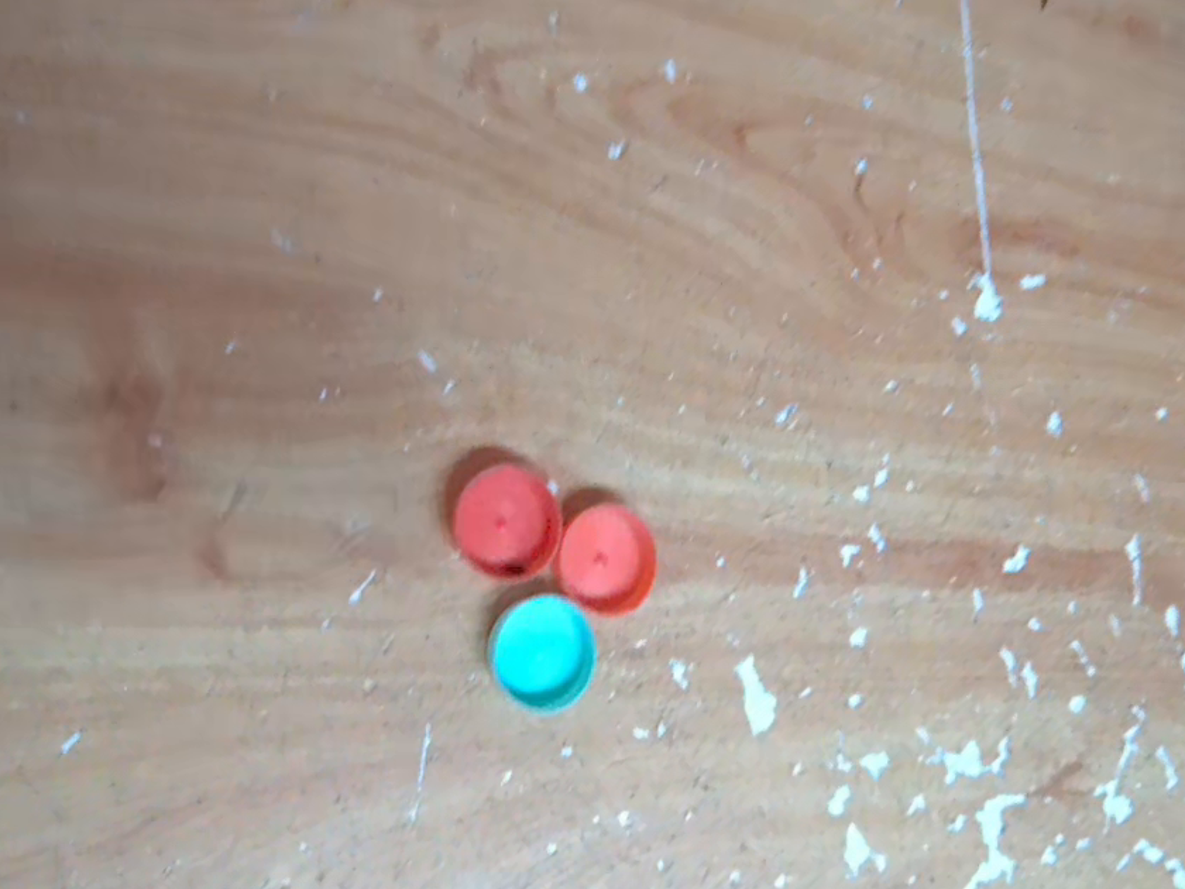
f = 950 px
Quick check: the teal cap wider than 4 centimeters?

no

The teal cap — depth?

around 23.4 centimeters

